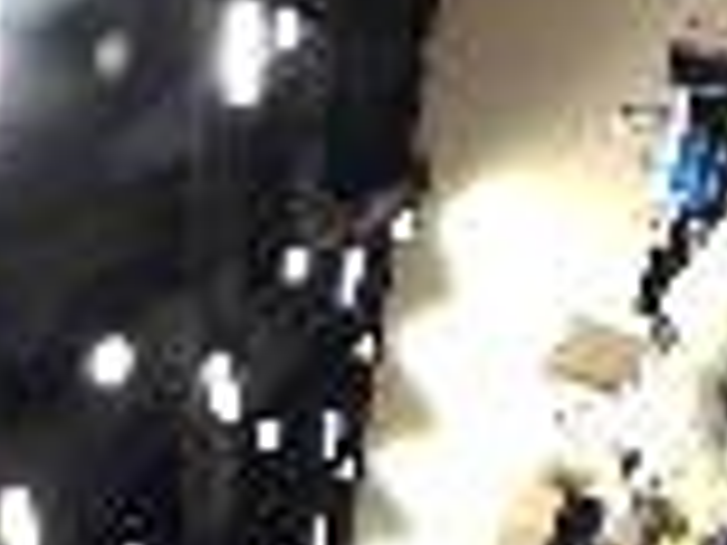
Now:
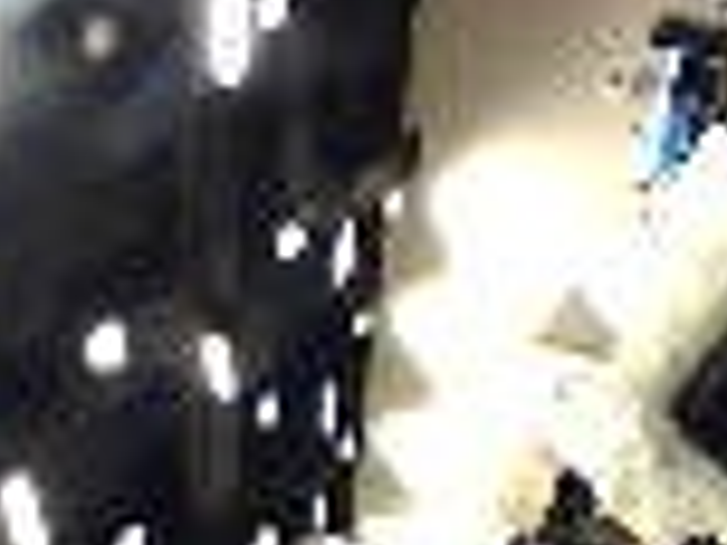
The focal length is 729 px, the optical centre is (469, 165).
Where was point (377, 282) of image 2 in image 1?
[383, 307]
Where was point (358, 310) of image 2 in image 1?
[363, 335]
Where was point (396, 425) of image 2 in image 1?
[399, 450]
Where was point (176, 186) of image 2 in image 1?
[186, 202]
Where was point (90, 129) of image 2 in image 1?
[102, 141]
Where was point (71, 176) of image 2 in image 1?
[82, 188]
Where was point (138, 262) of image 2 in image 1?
[144, 278]
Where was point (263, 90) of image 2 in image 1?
[274, 110]
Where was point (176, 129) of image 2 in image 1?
[188, 144]
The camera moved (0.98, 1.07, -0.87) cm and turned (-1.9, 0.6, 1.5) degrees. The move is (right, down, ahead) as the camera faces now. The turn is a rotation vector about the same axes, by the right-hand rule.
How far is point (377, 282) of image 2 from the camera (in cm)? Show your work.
Match in image 1: (383, 307)
Lens distortion: small
Corrected for the turn = (383, 307) rotated by (1.9, -0.6, -1.5) degrees = (379, 285)
Parallax in y = 285 − 282 = 3 px, too small to triangulate
Depth ≈ 653.6 cm
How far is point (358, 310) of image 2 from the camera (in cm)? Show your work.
Match in image 1: (363, 335)
Lens distortion: small
Corrected for the turn = (363, 335) rotated by (1.9, -0.6, -1.5) degrees = (360, 313)
Parallax in y = 313 − 310 = 3 px, too small to triangulate
Depth ≈ 638.8 cm
